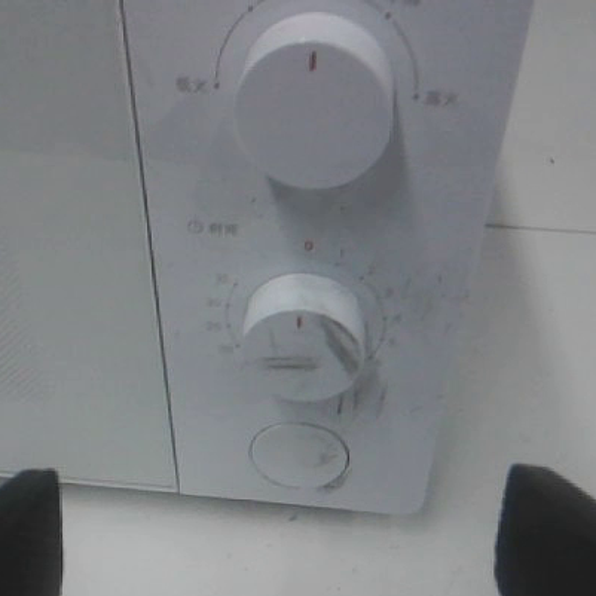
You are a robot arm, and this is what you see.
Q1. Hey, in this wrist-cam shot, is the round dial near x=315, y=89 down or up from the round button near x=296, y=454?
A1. Up

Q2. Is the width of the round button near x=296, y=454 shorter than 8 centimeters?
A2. Yes

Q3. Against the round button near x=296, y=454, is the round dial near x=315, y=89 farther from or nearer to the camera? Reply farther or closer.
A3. Closer

